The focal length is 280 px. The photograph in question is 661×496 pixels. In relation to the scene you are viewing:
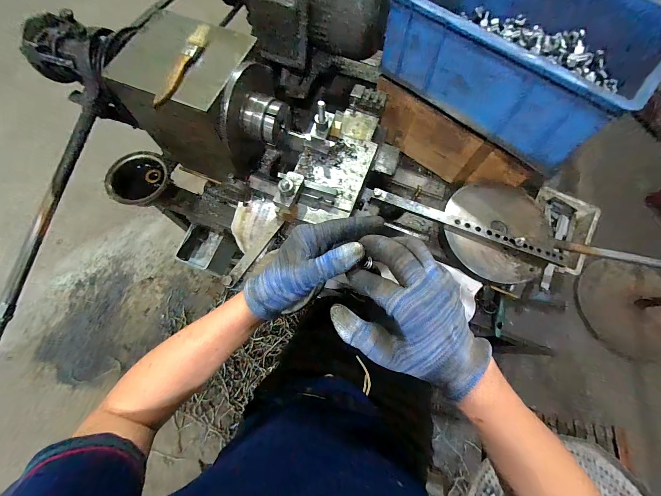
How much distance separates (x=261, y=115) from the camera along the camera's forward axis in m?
0.440

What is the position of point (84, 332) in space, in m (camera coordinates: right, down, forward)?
(-1.116, 0.382, 1.286)

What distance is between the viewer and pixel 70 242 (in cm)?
144.4

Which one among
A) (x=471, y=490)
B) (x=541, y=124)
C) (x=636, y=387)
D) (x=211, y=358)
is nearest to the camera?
(x=211, y=358)

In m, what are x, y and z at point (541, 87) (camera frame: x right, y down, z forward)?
(0.307, -0.234, 0.413)

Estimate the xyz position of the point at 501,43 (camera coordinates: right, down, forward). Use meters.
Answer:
(0.243, -0.290, 0.402)

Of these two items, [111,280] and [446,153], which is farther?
[111,280]

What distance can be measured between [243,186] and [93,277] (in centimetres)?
130.7

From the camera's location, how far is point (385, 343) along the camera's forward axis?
8.91 inches

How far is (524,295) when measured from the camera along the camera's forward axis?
605mm

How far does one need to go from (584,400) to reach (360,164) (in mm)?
1392

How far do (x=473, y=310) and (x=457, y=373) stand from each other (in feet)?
1.320

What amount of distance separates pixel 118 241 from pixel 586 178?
9.526 ft

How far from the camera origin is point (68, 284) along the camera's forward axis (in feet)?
4.404

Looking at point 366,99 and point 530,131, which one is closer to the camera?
point 530,131

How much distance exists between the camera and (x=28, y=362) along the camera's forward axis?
1185mm

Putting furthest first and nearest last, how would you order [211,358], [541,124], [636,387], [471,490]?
[636,387], [471,490], [541,124], [211,358]

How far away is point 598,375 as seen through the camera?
1197mm

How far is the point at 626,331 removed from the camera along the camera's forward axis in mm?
1266

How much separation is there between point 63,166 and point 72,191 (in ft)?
4.239

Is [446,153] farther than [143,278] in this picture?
No

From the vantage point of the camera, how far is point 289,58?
610mm

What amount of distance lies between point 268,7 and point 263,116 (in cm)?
28.9
